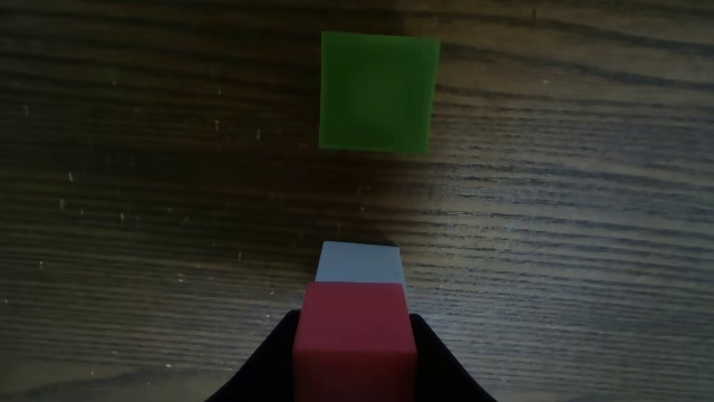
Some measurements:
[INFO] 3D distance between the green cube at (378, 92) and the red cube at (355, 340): 55 millimetres.
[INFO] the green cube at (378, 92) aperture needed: 26 millimetres.
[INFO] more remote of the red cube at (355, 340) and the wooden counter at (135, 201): The wooden counter.
